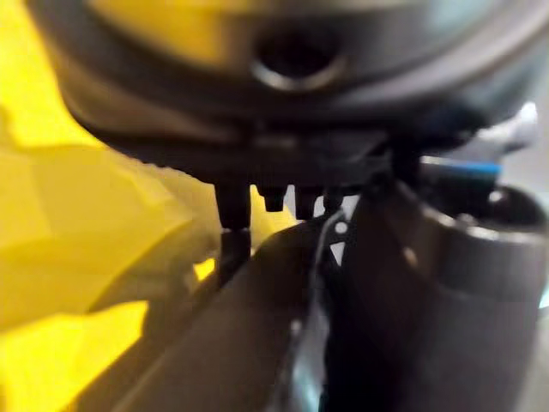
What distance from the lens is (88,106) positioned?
5.4 cm

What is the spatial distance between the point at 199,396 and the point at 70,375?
0.040 m

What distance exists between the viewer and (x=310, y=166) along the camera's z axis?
62 mm

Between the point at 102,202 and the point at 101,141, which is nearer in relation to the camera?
the point at 101,141

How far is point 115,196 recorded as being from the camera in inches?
3.96

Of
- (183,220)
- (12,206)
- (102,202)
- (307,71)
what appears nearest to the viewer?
(307,71)

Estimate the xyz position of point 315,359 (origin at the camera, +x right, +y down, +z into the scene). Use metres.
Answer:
(0.007, 0.034, 0.063)

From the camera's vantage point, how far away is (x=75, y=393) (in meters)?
0.061

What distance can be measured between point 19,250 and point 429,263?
0.098 metres

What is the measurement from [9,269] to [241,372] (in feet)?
0.212

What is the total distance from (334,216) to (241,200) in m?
0.044

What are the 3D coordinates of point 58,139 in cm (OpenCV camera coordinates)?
(-8.1, -2.8, 9.1)

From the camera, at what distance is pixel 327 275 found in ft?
0.241

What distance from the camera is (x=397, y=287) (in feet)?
0.163

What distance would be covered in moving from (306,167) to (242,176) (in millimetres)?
17

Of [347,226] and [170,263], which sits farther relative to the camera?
[170,263]

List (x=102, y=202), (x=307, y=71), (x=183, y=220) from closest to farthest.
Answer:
(x=307, y=71), (x=102, y=202), (x=183, y=220)

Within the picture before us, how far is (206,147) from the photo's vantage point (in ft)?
0.188

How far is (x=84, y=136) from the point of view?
0.332 ft

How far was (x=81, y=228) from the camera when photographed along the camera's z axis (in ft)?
0.275

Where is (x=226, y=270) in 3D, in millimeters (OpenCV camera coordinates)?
(-27, 24, 118)

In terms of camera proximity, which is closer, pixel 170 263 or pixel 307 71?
pixel 307 71
